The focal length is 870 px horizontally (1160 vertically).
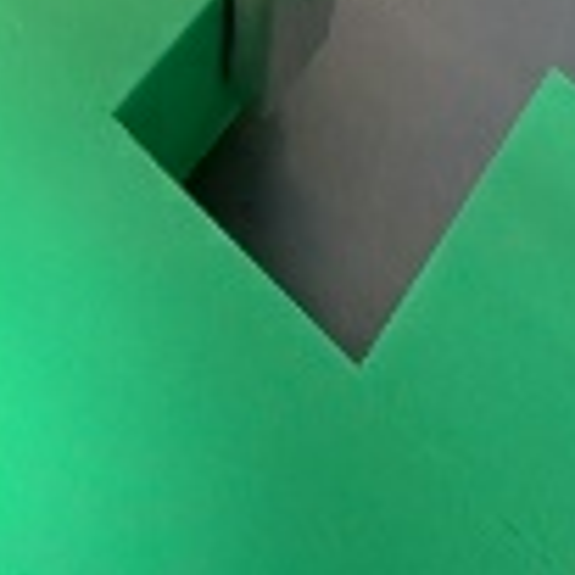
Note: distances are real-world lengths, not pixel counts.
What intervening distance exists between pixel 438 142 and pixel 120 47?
0.064m

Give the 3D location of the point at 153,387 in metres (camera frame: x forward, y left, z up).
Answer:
(0.107, 0.017, -0.009)

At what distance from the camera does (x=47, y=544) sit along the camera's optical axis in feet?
0.326

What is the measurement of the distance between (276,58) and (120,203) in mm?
37

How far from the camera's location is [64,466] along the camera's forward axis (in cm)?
10.3

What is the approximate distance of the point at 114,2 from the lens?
0.129 metres

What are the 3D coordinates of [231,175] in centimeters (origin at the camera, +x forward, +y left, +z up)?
(15.6, 1.0, 1.5)

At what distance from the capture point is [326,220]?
6.09 inches

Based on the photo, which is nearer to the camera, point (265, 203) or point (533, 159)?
point (533, 159)

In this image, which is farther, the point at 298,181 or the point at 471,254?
the point at 298,181

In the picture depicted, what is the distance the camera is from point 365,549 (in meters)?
0.103

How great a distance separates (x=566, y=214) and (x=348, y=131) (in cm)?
4.9

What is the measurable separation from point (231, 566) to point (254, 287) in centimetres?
2.6

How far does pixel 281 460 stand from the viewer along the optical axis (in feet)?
0.346

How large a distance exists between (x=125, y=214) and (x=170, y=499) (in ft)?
0.098

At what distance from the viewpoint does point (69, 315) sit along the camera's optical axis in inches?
4.32

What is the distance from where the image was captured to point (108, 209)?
0.379ft

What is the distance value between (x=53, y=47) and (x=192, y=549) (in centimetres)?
5.9

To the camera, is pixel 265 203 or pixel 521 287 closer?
pixel 521 287

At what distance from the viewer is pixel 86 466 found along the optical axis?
103mm

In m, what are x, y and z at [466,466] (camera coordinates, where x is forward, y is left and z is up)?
(0.108, -0.020, -0.015)
